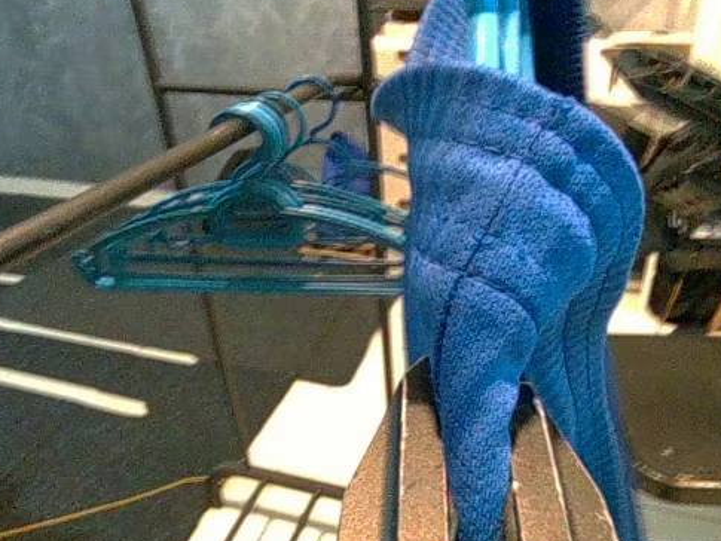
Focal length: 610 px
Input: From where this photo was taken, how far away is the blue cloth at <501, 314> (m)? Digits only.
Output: 0.079
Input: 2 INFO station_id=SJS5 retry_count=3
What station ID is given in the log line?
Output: SJS5
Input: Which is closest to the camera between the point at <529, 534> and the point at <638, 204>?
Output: point at <529, 534>
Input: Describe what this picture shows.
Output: A gripper holds a piece of textured blue fabric next to a metal rail with several teal hangers on it, with sunlight falling across the background.
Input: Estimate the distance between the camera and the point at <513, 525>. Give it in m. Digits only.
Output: 0.069
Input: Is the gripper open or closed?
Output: Closed on the fabric
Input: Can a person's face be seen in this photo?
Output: No, there is no face in view.
